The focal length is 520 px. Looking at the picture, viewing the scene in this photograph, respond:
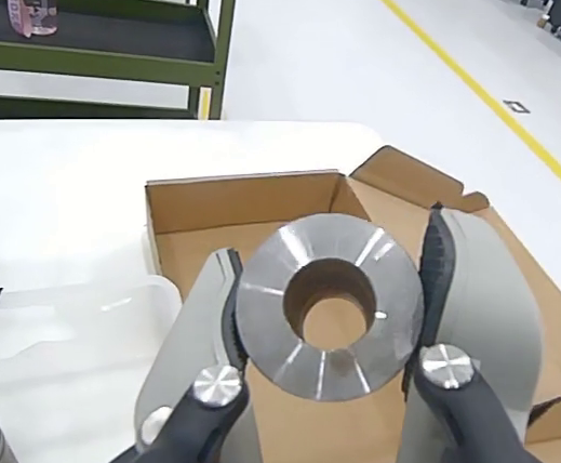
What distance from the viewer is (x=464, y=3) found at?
3.362 metres

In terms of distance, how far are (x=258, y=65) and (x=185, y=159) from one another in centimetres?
159.3

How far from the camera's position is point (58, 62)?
1085 mm

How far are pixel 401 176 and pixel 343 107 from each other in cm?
148.3

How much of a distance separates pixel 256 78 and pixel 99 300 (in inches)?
70.44

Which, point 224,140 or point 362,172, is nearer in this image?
point 362,172

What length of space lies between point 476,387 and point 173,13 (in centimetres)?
143.2

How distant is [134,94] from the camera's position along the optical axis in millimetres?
1770

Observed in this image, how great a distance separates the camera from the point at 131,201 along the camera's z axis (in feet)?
1.938

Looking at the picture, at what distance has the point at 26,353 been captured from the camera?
1.324 feet

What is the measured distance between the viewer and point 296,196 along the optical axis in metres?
0.575

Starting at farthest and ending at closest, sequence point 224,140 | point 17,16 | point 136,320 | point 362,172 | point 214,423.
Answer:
point 17,16 → point 224,140 → point 362,172 → point 136,320 → point 214,423

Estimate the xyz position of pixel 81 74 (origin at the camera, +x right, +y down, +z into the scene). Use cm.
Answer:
(-40.6, -31.8, 111.6)

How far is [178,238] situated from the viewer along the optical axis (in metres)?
0.556

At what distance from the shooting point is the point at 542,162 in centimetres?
197.6

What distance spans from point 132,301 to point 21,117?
1.189 meters

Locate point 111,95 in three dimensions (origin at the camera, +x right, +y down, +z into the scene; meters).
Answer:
(-0.544, -0.432, 1.753)

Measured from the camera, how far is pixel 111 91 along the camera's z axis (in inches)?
69.95

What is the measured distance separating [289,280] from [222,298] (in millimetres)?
14

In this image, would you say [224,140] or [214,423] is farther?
[224,140]

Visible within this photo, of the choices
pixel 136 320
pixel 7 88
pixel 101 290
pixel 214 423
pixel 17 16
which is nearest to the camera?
pixel 214 423

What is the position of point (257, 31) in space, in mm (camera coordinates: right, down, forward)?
(-112, -894, 2388)
